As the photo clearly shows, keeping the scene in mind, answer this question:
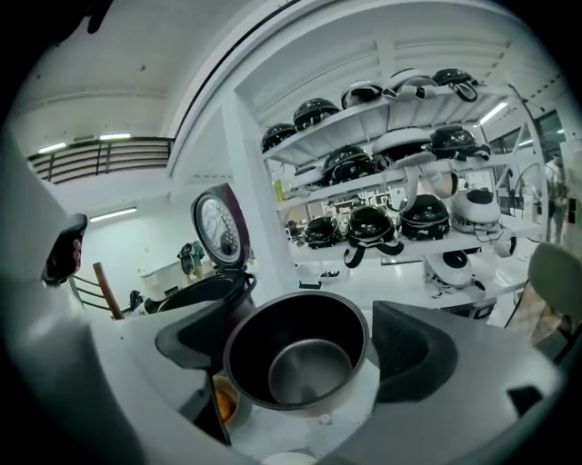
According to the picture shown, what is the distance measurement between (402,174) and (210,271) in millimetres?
4821

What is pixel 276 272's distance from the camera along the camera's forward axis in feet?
3.561

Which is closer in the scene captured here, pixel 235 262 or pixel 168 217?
pixel 235 262

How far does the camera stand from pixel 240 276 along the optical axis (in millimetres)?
400

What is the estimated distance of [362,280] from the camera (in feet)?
3.819

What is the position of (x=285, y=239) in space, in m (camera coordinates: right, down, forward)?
(-0.071, 0.015, 1.138)

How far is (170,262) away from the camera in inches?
123.62

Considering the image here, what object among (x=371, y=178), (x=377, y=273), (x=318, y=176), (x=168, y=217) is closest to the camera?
(x=371, y=178)

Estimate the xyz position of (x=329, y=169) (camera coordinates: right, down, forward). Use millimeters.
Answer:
(223, -434, 804)

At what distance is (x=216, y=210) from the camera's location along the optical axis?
0.388m

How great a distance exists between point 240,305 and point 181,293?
274 mm

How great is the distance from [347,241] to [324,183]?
504 millimetres

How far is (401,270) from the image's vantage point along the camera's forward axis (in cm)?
107.8

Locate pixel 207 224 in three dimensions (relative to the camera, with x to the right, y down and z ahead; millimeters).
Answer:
(-310, -46, 442)

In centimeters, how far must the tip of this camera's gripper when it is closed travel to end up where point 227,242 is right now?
38.3

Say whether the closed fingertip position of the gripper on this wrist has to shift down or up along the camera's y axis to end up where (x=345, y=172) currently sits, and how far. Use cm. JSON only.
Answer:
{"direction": "up", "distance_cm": 43.0}

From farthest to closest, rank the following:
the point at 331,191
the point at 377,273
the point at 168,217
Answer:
1. the point at 168,217
2. the point at 377,273
3. the point at 331,191

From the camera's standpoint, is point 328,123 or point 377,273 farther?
point 377,273

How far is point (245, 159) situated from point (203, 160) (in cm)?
188.7

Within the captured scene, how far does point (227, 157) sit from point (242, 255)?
302.5cm

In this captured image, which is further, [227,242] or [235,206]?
[227,242]

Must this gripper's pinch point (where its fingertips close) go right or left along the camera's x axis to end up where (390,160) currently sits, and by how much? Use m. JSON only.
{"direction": "right", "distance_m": 0.529}

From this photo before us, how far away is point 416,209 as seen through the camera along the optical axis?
66.3 cm

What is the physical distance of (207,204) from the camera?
0.399m

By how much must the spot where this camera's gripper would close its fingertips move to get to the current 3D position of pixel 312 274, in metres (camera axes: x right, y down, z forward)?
(0.206, 0.363, 1.389)

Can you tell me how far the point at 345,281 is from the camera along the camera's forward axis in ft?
4.077

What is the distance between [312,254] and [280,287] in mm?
381
